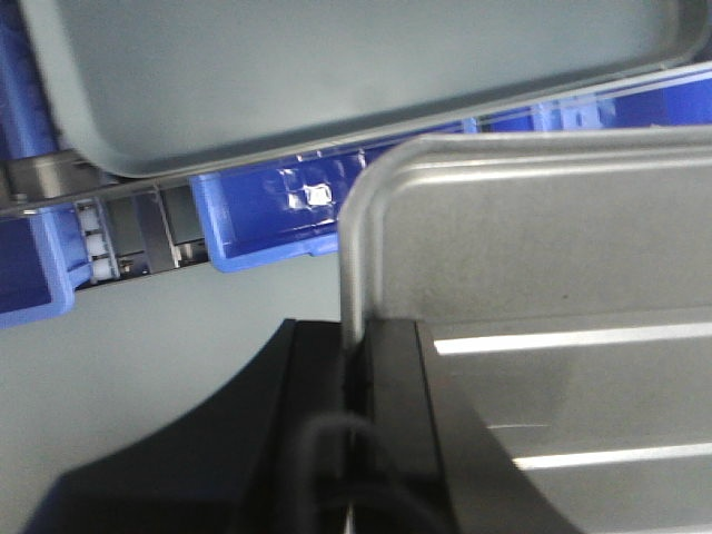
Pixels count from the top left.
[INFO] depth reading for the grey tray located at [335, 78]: 27.7 centimeters.
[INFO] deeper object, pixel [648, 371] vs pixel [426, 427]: Pixel [648, 371].
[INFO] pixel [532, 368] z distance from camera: 14.3 centimeters.
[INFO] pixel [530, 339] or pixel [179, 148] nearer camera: Pixel [530, 339].
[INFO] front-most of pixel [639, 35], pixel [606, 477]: Pixel [606, 477].
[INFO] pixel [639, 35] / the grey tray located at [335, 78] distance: 15.7 centimeters.
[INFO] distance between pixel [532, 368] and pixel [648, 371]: 3.3 centimeters.
